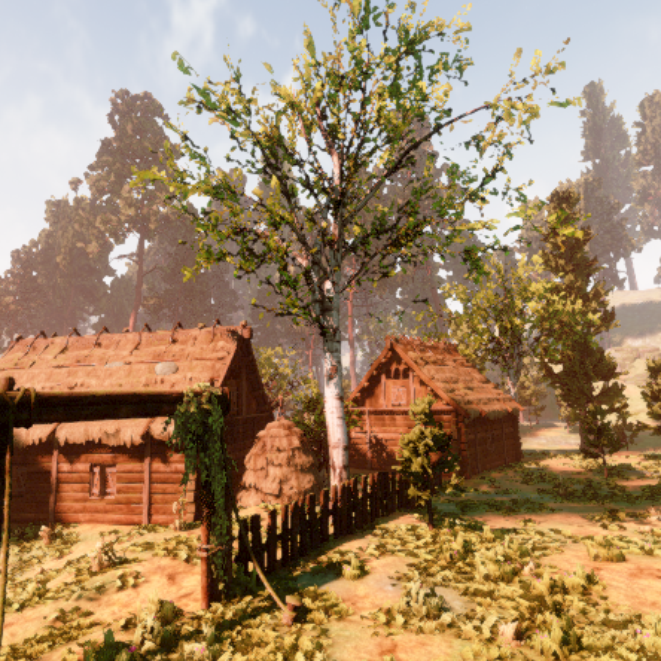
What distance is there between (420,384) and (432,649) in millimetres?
22085

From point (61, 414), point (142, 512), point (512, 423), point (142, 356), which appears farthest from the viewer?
point (512, 423)

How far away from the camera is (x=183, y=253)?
250ft

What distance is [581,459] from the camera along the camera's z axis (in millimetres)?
31208

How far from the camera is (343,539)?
1228 centimetres

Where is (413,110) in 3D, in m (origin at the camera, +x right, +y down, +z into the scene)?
(2.39, -6.42, 13.62)

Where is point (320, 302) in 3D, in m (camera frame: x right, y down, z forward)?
(-0.34, -0.96, 15.88)

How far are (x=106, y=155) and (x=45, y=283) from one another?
77.9 ft

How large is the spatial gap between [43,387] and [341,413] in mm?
14543

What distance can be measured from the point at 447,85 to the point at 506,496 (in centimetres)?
1676

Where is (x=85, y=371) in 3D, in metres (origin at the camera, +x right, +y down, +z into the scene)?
(-11.03, 1.79, 21.38)

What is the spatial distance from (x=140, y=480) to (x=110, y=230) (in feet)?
196

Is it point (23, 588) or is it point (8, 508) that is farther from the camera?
point (23, 588)

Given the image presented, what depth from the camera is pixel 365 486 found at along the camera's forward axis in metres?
14.2

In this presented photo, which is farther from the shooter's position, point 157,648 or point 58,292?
point 58,292

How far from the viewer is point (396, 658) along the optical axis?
638cm

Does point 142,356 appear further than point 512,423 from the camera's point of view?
No

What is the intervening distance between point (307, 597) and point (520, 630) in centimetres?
344

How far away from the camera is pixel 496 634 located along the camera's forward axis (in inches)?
273

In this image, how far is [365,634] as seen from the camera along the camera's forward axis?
7072 mm

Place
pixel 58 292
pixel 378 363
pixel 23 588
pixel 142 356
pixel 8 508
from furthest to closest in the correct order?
pixel 58 292, pixel 378 363, pixel 142 356, pixel 23 588, pixel 8 508

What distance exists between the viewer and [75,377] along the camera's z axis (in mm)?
21170

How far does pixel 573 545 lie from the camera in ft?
38.8
